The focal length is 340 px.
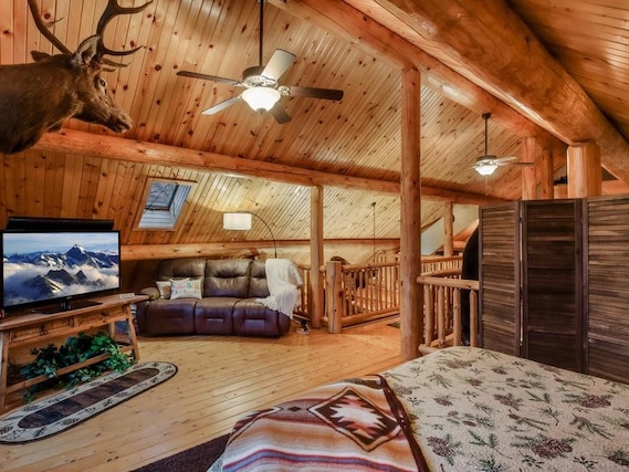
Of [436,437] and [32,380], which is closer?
[436,437]

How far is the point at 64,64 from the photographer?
5.40 ft

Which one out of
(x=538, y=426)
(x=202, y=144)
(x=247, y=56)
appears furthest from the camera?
(x=202, y=144)

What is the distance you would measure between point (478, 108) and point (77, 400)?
17.2 feet

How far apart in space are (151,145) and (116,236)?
42.3 inches

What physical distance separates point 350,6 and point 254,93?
1308mm

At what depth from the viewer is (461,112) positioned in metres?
5.38

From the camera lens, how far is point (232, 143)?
4.31 metres

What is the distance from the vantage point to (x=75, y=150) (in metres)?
3.21

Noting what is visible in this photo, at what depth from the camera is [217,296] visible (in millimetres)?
4962

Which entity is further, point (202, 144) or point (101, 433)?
point (202, 144)

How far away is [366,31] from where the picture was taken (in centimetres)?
313

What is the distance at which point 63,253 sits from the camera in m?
3.18

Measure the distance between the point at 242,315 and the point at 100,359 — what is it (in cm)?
171

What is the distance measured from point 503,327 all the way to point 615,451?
177cm

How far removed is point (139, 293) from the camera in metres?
4.87

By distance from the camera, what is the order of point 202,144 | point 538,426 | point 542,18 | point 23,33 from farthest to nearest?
point 202,144
point 23,33
point 542,18
point 538,426

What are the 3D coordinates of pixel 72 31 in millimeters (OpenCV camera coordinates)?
(-1951, -1645, 2641)

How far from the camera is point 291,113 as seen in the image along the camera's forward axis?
4.28 meters

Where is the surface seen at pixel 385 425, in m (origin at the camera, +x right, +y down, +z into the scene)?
(0.23, 0.61, 1.11)

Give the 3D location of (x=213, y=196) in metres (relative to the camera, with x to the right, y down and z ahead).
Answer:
(-1.56, -0.61, 5.16)

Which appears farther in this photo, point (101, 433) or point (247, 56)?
point (247, 56)

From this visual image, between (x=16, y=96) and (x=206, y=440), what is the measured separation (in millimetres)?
2236
